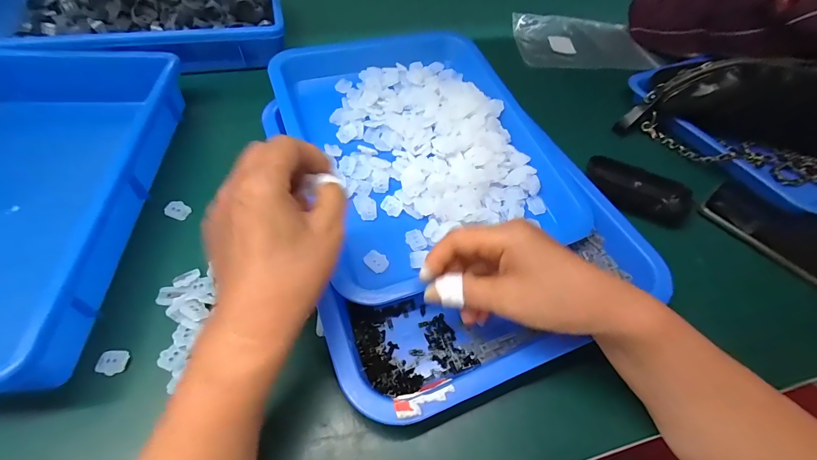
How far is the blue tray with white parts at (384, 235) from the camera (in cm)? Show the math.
Edge pixels: (327, 44), (407, 297)
Real size ≈ 30.1 cm
Apparent size = √((407 − 327)² + (297 − 44)²) = 265 px
Focal length ≈ 370 px
Distance = focal length × real size / apparent size = 370 × 30.1 / 265 = 42.0 cm
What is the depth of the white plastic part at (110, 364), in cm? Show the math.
Edge pixels: (96, 363), (128, 363)
Real size ≈ 2.4 cm
Apparent size = 128 − 96 = 32 px
Distance = focal length × real size / apparent size = 370 × 2.4 / 32 = 27.8 cm
